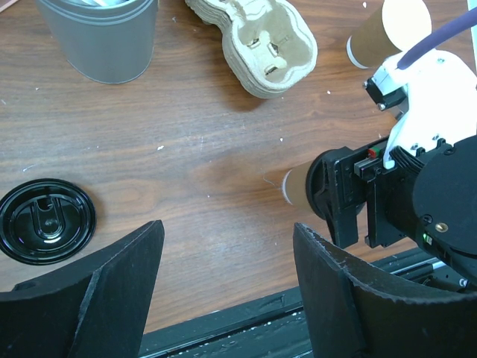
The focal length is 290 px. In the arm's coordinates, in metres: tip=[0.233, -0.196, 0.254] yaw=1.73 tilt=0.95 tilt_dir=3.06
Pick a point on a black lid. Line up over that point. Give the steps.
Black lid: pixel (47, 214)
Going straight down, the gripper lands at: (175, 212)
Error right in the image: about -0.138 m
Error up in the image: about 0.000 m
Image right, in the arm's axes = (cos(yaw), sin(yaw)) = (cos(1.73), sin(1.73)) = (-0.159, 0.987)
Image up, in the arm's axes = (-sin(yaw), cos(yaw)) = (-0.987, -0.159)
Move = error right * image right + error up * image up = -0.138 * (-0.159, 0.987) + 0.000 * (-0.987, -0.159) = (0.022, -0.136) m
New position = tip + move = (0.233, -0.196) + (0.022, -0.136) = (0.255, -0.332) m
Length of the move = sqrt(0.022^2 + (-0.136)^2) = 0.138 m
Lined up already (within 0.02 m)? 0.138 >= 0.02, so no
